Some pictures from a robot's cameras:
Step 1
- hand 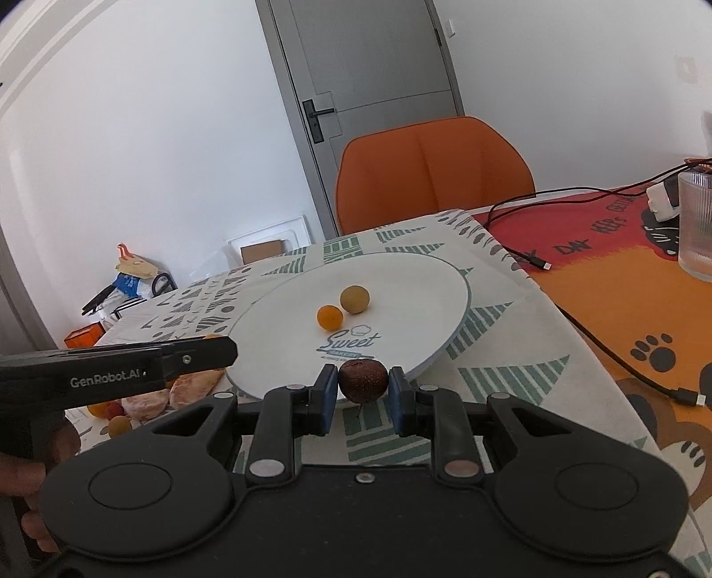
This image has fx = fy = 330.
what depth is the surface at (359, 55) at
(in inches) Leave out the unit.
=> 52.4
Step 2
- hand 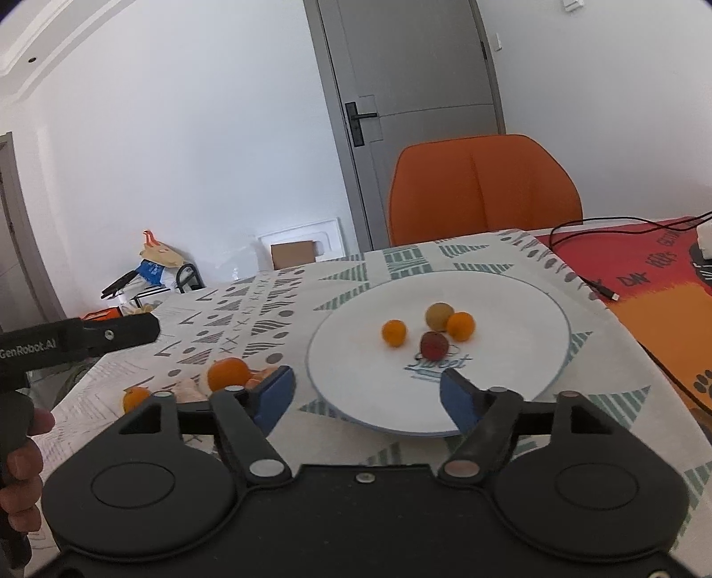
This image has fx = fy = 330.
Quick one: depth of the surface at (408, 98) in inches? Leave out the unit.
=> 55.9
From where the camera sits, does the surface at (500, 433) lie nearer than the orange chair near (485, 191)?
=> Yes
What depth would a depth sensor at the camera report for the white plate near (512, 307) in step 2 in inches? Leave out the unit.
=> 10.8
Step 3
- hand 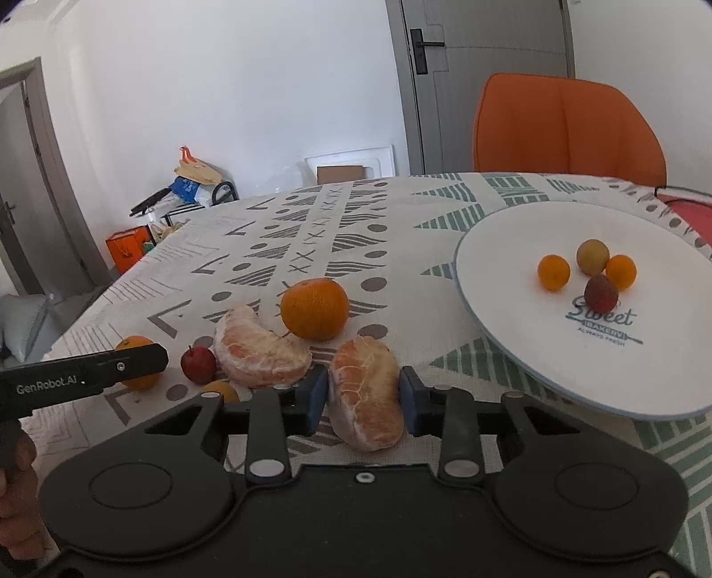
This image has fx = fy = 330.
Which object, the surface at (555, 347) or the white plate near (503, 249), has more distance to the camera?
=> white plate near (503, 249)
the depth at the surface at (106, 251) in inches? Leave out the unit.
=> 79.0
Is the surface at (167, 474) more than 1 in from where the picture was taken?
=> Yes
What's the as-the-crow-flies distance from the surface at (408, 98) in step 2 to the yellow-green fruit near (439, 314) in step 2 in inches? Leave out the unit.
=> 59.1
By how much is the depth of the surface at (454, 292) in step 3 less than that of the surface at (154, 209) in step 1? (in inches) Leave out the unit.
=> 54.0
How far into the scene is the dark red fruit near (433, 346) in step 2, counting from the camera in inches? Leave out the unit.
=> 10.1
